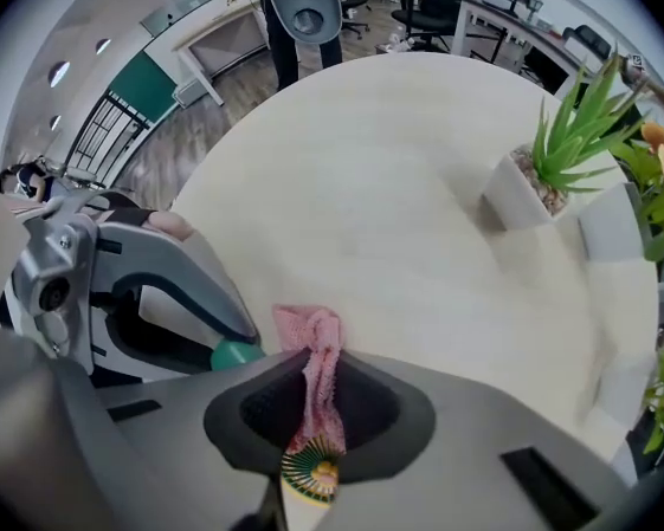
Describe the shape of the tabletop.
The tabletop looks round, with a curved edge.
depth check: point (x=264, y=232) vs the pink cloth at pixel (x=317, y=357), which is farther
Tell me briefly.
That would be point (x=264, y=232).
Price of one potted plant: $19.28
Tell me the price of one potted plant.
One potted plant costs $19.28.
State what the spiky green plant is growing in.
The spiky green plant is in a white pot.
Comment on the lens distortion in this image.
Strong, fisheye-like distortion
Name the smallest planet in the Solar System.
Mercury is the smallest planet in the Solar System.
